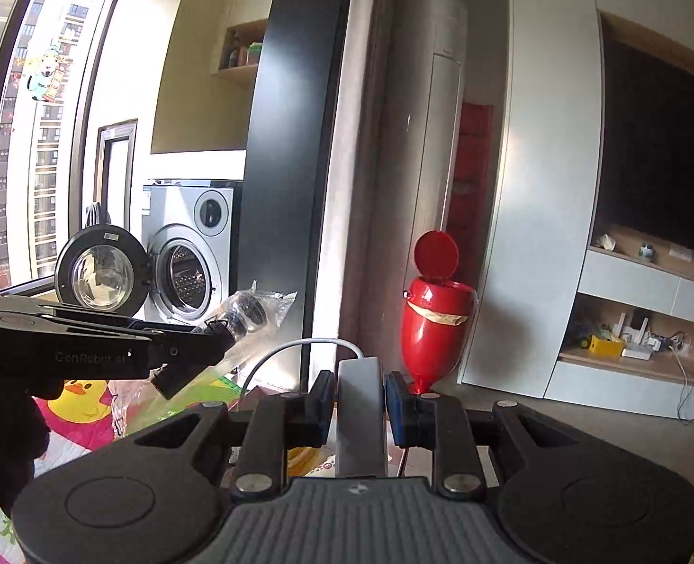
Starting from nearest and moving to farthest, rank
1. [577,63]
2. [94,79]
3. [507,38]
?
[577,63] < [507,38] < [94,79]

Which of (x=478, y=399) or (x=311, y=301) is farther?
(x=478, y=399)

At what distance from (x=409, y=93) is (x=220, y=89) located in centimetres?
114.5

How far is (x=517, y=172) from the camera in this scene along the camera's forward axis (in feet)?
4.387

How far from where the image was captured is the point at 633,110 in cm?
107.4

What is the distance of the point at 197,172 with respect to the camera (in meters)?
1.362

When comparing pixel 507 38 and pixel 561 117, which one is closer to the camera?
pixel 561 117

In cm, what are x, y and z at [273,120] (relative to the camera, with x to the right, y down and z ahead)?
(-27.1, -59.2, 118.2)

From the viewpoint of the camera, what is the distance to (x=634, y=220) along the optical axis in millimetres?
1196

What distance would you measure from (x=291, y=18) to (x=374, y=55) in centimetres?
37.0

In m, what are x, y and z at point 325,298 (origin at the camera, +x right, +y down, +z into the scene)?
(-0.078, 0.060, 1.264)

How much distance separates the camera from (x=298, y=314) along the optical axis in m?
1.312

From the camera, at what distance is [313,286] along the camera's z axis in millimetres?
1278

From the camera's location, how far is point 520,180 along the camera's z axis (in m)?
1.338

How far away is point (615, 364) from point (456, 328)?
1009 mm

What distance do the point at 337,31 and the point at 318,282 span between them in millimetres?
932

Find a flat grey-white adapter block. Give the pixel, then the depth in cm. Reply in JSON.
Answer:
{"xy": [359, 403], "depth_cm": 11.7}

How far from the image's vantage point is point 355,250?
128.9 centimetres
